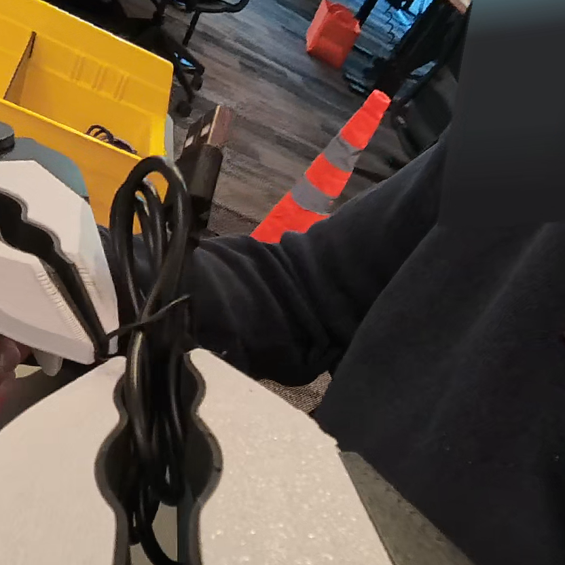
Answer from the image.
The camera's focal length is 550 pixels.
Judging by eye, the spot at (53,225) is 0.145 m from the camera.
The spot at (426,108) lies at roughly 2.769 m from the camera.
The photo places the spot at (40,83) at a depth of 0.571 m.
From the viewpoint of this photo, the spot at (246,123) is 3.019 m away.
